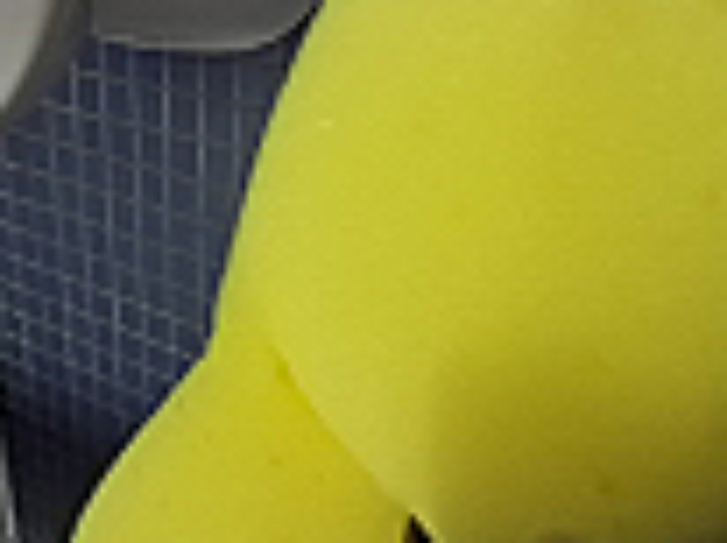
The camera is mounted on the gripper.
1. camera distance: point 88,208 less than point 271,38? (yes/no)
no
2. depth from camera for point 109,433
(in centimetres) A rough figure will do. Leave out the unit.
101
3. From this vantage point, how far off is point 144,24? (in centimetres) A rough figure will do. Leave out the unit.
51
